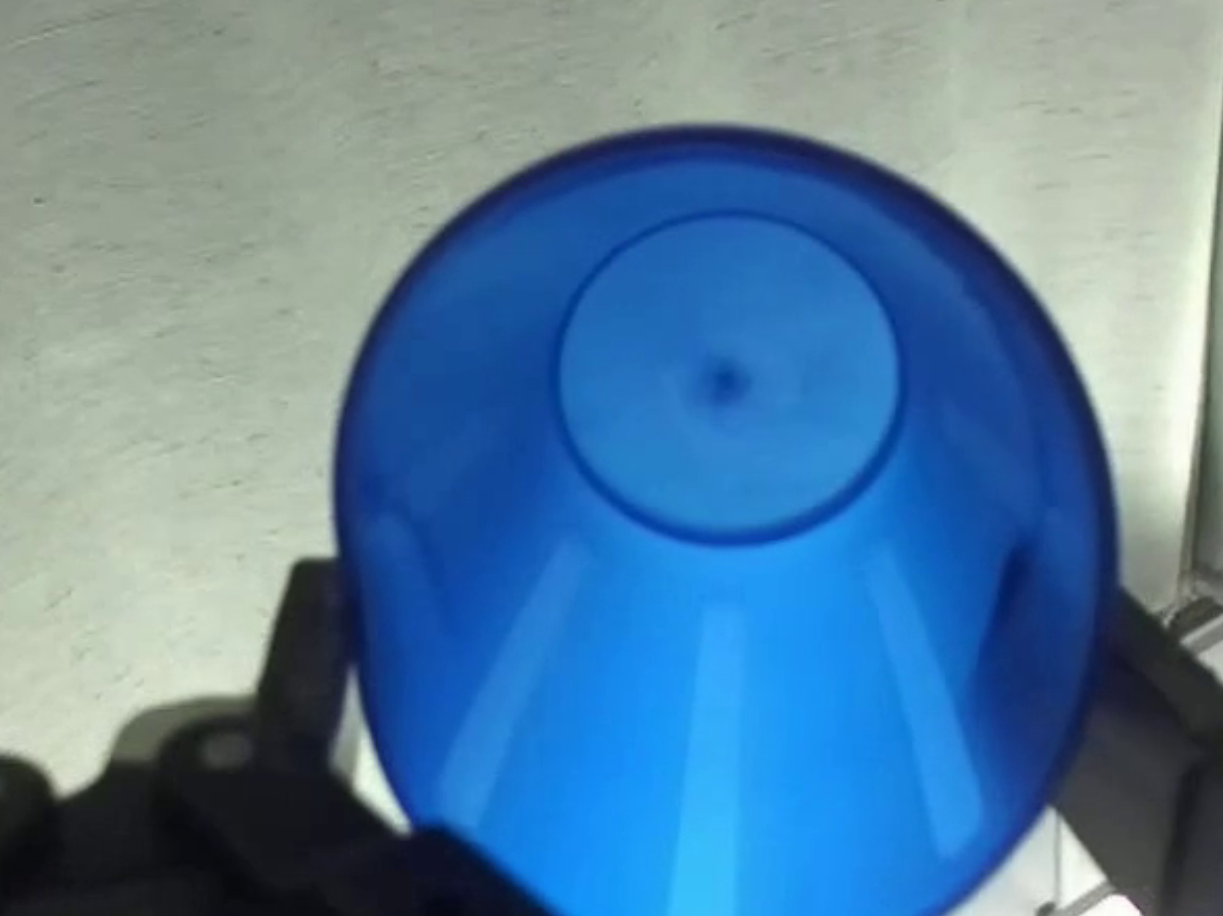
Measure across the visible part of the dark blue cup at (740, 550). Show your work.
Real span ≈ 7.3 cm
Endpoints: (341, 550), (1115, 550)
Span in the image = 1115 − 341 = 774 px
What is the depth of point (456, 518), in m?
0.158
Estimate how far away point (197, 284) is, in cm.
115.4
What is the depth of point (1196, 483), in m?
2.082
